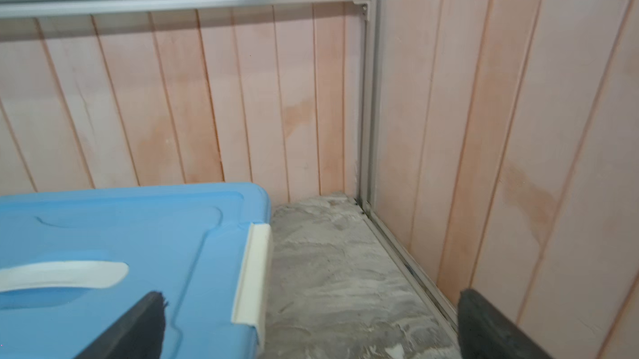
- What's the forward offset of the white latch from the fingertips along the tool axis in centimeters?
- ~10.4 cm
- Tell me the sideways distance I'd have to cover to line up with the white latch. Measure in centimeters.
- 4.0 cm left
